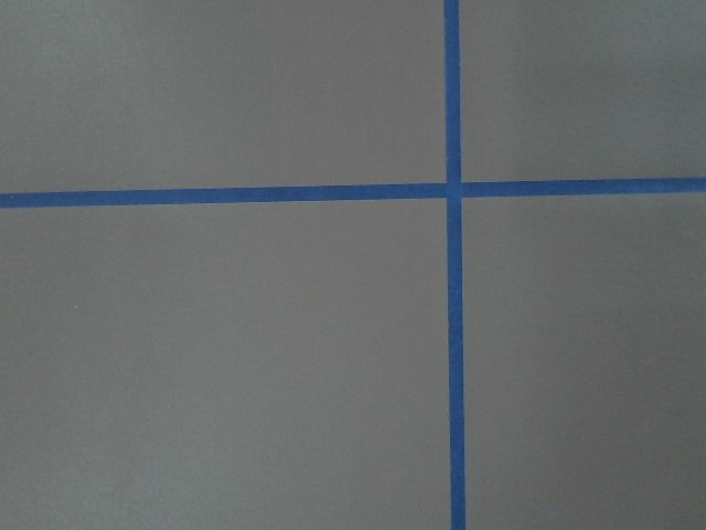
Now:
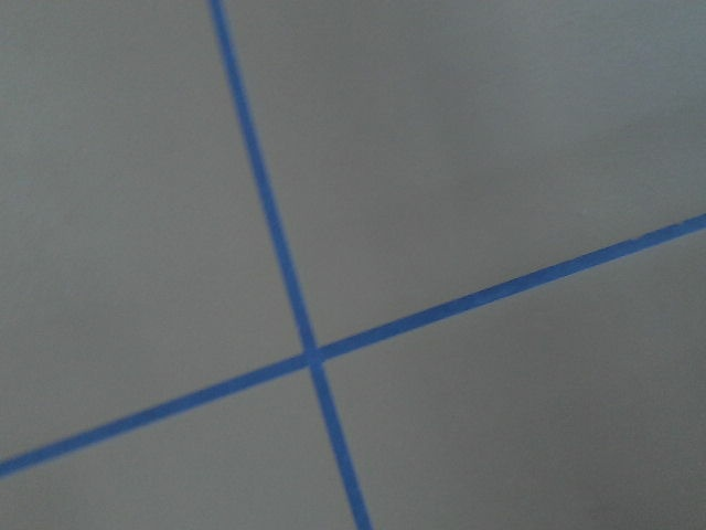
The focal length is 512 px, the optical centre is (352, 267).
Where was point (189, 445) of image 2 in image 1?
[310, 235]
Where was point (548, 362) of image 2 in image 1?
[678, 267]
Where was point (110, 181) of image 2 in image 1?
out of view
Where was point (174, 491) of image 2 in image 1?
[284, 273]
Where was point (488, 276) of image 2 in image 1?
[652, 166]
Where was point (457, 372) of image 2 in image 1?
[587, 248]
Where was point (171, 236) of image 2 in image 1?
[349, 24]
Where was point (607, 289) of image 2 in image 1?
out of view
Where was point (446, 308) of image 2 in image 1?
[599, 184]
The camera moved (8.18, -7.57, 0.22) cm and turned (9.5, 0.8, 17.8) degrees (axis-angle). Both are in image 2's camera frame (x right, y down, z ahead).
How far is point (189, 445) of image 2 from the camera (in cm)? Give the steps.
Same point in image 1: (310, 235)
Lens distortion: small
Without the rotation = (310, 235) rotated by (-9.5, -0.8, -17.8) degrees = (308, 334)
Parallax in x = 308 - 189 = 119 px
Pixels from centre = 308 - 352 = -44 px
Depth = (focal length × move right - pixels from centre × move ahead) / parallax = (512 × 8.18 - (-44) × 0.22) / 119 = (4188.16 - (-9.68)) / 119 = 4197.84 / 119 = 35.3 cm
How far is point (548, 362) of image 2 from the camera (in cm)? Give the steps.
Same point in image 1: (678, 267)
Lens distortion: small
Without the rotation = (678, 267) rotated by (-9.5, -0.8, -17.8) degrees = (665, 253)
Parallax in x = 665 - 548 = 117 px
Pixels from centre = 665 - 352 = 313 px
Depth = (focal length × move right - pixels from centre × move ahead) / parallax = (512 × 8.18 - 313 × 0.22) / 117 = (4188.16 - 68.86) / 117 = 4119.3 / 117 = 35.2 cm
